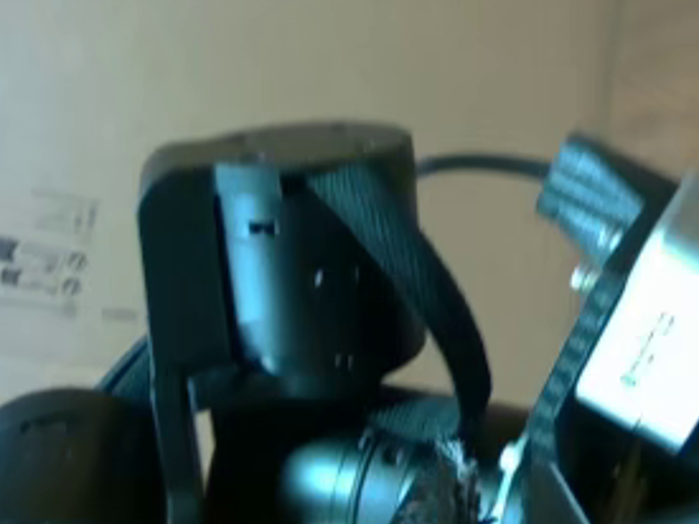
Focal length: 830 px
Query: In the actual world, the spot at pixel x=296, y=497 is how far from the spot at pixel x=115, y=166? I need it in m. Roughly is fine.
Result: 0.68 meters
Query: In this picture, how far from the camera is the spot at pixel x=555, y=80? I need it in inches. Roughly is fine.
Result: 37 inches
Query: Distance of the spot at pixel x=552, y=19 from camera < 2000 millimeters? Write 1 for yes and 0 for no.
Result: 1
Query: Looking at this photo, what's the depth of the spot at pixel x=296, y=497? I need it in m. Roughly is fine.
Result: 0.23 meters
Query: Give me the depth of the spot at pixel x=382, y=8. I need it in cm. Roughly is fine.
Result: 90 centimeters
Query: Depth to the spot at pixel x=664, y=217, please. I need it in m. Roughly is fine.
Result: 0.15 meters
